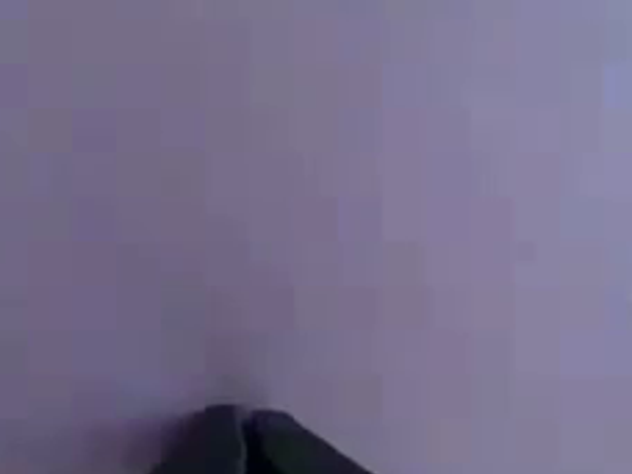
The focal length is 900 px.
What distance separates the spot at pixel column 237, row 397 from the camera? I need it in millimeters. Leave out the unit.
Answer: 113
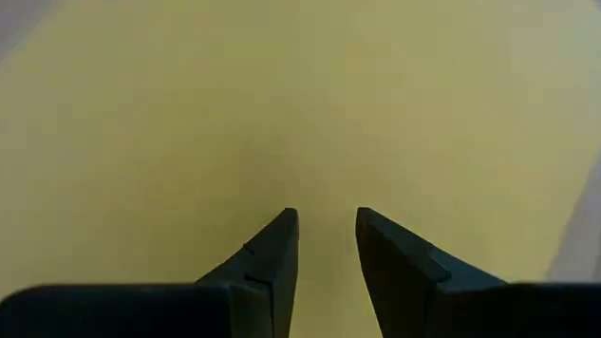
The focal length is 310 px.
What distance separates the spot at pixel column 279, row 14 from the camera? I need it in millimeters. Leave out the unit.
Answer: 120
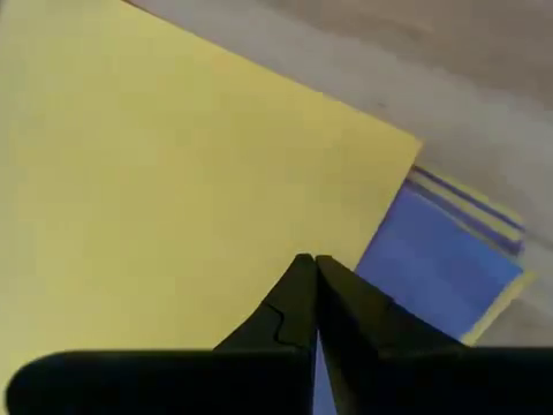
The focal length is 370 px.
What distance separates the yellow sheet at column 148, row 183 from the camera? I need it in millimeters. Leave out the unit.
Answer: 169
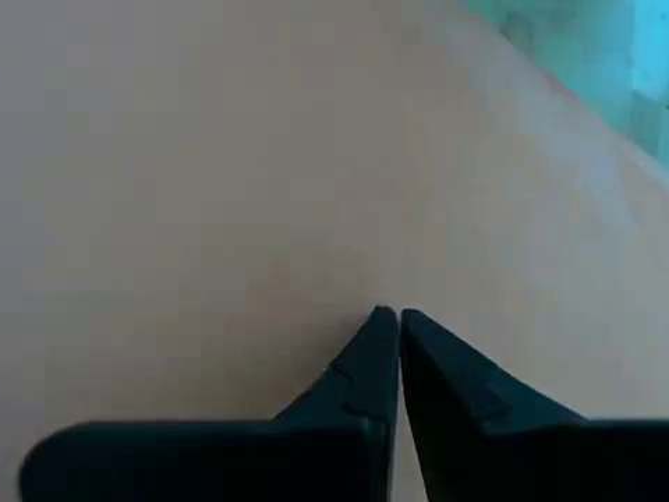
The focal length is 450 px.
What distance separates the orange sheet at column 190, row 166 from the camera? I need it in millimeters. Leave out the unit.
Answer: 99
